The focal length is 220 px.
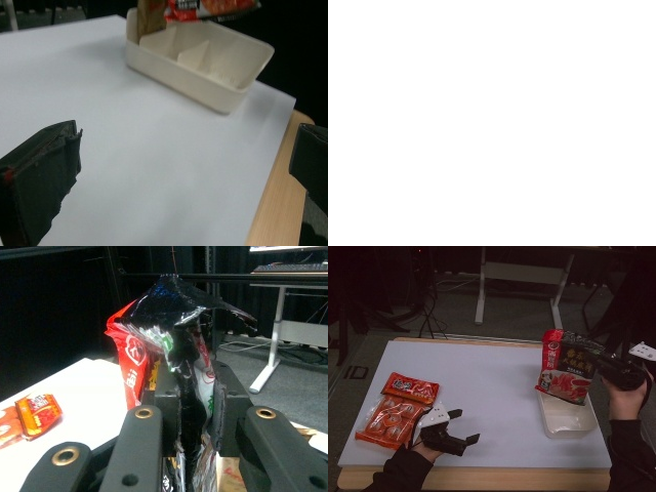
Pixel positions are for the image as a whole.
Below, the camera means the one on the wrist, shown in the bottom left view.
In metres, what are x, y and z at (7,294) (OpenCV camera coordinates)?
(-0.739, -0.352, 1.066)

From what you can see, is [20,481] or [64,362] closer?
[20,481]

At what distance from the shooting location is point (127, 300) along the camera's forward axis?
163.6 cm

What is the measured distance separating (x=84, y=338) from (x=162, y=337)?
153.9 cm

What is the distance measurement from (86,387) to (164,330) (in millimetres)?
609

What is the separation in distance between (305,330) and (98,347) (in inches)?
57.33

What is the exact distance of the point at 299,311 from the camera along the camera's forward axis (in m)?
1.630

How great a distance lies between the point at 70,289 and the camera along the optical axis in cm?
134.0

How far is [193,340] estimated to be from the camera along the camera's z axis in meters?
0.087

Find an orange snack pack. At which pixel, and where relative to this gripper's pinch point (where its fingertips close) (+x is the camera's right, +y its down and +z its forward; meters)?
(38, 413), offset (-0.319, 0.103, 0.440)

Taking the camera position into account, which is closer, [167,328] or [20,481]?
[167,328]

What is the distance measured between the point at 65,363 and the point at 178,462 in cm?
147.3

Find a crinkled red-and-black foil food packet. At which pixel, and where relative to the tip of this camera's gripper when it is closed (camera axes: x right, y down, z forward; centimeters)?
(168,332), offset (-1.0, -2.0, -2.6)

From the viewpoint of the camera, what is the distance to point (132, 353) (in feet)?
0.556

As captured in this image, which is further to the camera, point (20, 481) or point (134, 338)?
point (20, 481)

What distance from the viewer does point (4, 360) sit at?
3.639ft

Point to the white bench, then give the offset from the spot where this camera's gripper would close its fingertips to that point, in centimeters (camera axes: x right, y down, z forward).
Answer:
(86, 400), offset (-21.6, 7.7, 48.4)

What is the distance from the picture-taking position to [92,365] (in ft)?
2.495

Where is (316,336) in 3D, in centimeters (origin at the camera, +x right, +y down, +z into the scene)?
(101.8, -21.6, 145.4)

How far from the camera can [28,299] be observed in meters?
1.151
